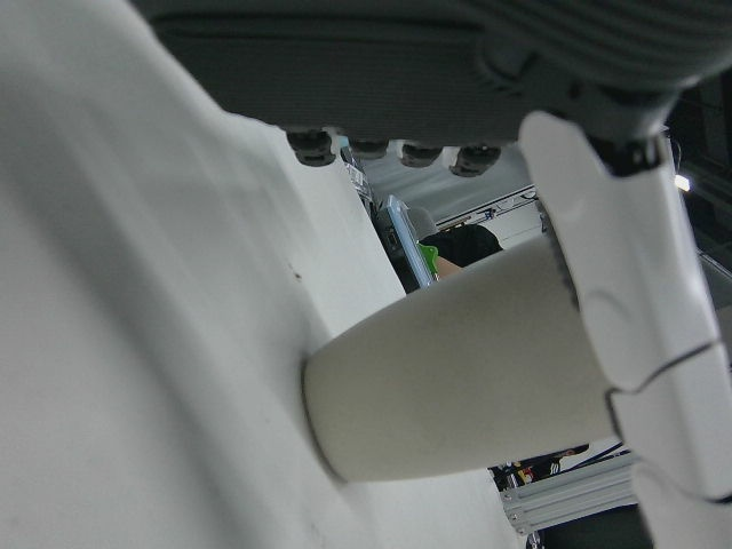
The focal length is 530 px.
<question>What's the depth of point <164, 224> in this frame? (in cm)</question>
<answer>around 14.9 cm</answer>
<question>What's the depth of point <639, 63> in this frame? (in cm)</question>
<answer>around 6.0 cm</answer>
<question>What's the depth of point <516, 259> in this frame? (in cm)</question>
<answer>around 17.8 cm</answer>
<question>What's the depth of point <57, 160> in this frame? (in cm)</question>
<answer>around 11.5 cm</answer>
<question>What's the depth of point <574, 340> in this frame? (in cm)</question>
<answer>around 15.8 cm</answer>
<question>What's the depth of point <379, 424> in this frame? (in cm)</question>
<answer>around 18.1 cm</answer>
